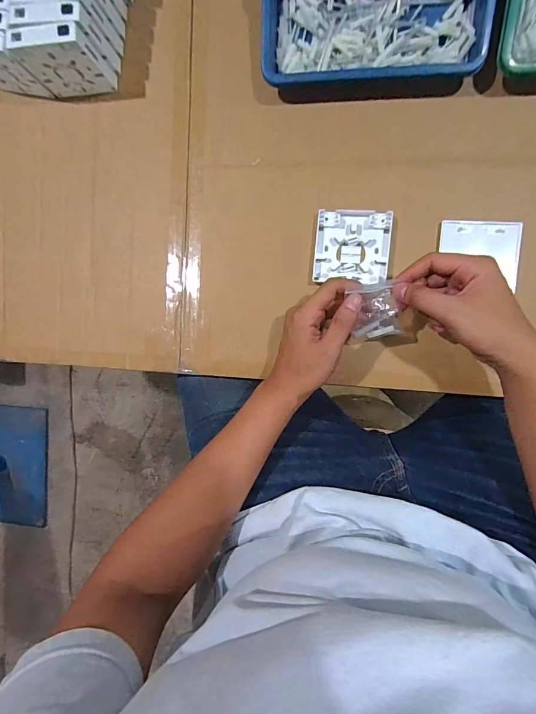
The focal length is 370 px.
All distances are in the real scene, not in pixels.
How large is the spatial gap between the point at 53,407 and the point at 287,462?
1219 millimetres

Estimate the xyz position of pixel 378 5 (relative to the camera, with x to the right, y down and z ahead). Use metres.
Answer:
(0.121, -0.388, 0.409)

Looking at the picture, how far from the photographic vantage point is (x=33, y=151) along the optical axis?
51.4cm

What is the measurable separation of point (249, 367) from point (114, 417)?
997 mm

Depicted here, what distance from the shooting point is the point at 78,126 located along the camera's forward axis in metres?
0.500

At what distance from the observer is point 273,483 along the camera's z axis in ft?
1.374

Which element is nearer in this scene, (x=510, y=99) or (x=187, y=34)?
(x=510, y=99)

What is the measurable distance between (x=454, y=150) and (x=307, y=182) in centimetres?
17.2

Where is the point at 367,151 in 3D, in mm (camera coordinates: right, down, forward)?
(116, -240, 433)

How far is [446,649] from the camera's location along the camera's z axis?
0.214 metres

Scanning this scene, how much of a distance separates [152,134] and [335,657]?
569 millimetres

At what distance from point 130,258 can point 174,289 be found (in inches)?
2.97

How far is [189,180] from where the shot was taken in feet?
1.564

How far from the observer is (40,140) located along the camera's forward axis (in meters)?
0.511

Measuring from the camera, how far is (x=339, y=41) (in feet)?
1.373

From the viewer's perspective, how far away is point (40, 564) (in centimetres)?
136.0

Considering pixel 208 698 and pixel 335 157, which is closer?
pixel 208 698

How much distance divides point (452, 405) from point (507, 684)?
1.026 ft

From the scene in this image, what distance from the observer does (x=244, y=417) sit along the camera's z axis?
0.400 meters

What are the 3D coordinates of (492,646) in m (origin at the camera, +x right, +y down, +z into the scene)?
(0.133, 0.172, 0.217)

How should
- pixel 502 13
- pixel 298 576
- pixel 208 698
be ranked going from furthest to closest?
pixel 502 13
pixel 298 576
pixel 208 698

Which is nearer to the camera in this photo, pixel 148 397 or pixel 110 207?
pixel 110 207

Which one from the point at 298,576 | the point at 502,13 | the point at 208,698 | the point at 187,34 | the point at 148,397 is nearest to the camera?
the point at 208,698
